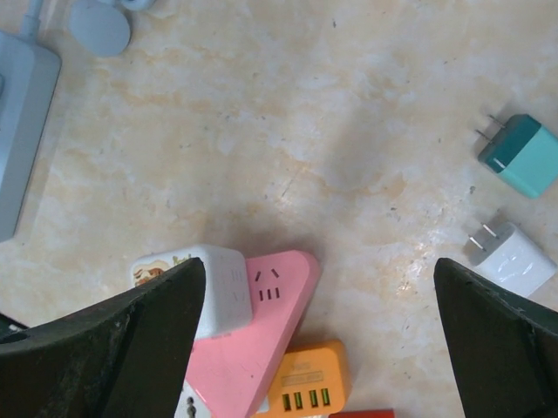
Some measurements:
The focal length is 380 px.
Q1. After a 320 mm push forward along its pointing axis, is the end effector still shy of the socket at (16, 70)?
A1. No

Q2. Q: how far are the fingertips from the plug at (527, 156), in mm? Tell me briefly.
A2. Looks like 174 mm.

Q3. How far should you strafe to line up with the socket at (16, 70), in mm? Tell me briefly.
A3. 224 mm left, approximately.

